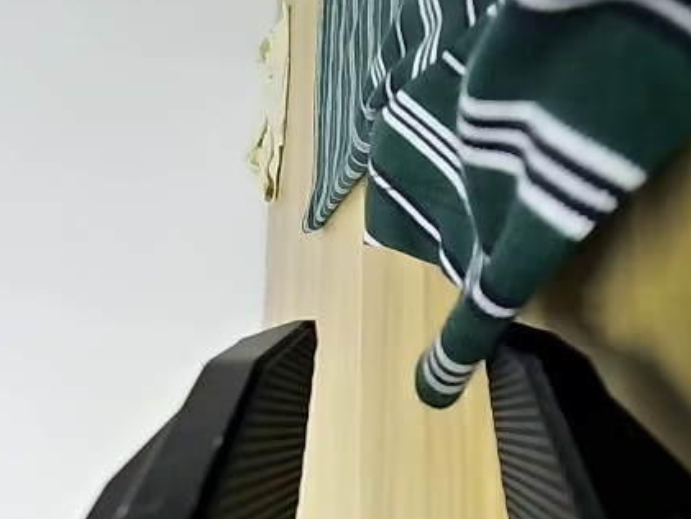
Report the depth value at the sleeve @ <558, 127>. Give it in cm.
7.0 centimeters.
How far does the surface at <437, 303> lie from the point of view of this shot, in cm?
That's 16.2 centimeters.
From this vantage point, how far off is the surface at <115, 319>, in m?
Roughly 0.625 meters from the viewpoint.
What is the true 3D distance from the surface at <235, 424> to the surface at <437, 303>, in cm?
My estimate is 10.8 centimeters.
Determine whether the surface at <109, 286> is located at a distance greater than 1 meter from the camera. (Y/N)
N.
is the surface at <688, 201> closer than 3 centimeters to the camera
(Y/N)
N.
